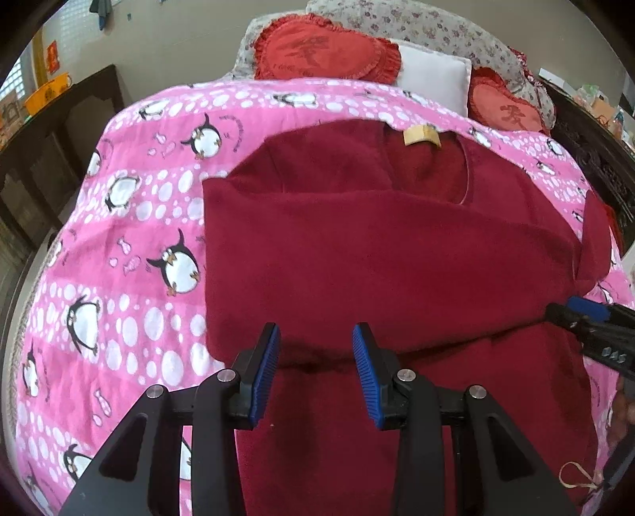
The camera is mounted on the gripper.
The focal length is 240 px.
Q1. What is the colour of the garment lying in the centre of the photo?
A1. The garment is dark red.

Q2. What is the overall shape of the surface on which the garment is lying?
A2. Round or oval

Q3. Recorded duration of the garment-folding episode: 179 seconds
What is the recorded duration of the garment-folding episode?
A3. 179 seconds

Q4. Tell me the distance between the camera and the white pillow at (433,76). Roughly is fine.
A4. Around 50 cm.

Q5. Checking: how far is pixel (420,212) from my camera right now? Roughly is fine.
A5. I'd say 17 cm.

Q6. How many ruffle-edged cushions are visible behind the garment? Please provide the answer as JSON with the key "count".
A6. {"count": 2}

